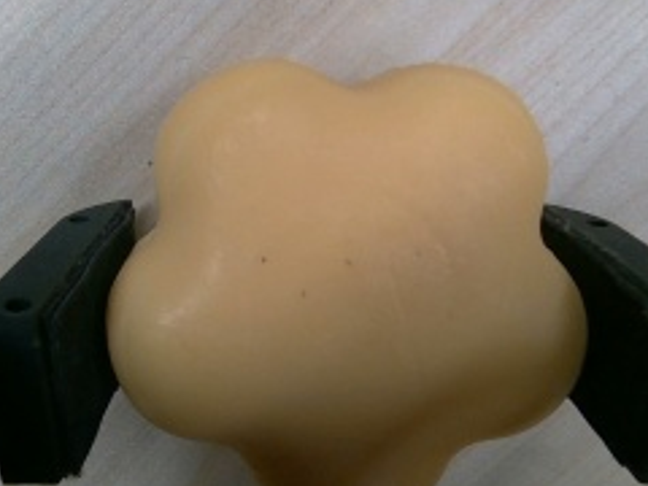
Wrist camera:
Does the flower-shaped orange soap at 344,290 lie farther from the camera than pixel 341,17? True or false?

False.

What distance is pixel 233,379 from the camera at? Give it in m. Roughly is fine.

0.06

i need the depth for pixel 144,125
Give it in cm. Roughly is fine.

10

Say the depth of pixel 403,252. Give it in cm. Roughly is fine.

6

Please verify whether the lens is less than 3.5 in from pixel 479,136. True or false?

True.

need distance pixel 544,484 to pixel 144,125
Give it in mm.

102

